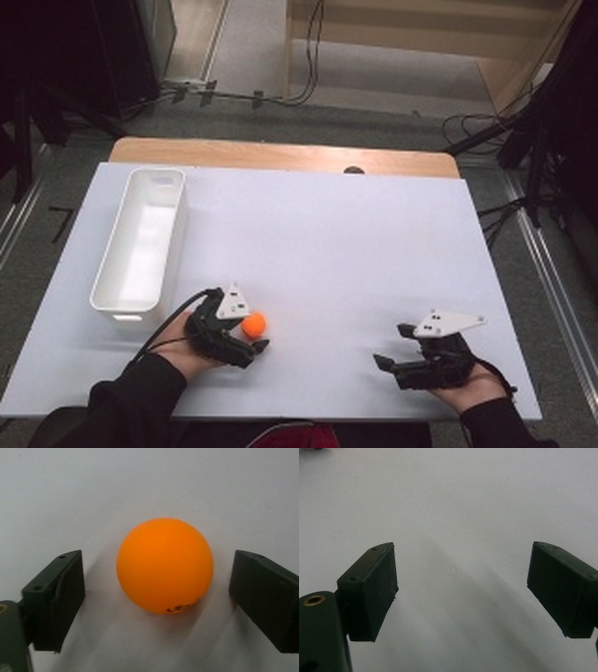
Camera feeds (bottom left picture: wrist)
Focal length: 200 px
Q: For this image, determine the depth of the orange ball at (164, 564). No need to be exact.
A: around 0.07m
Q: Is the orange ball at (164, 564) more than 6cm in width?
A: no
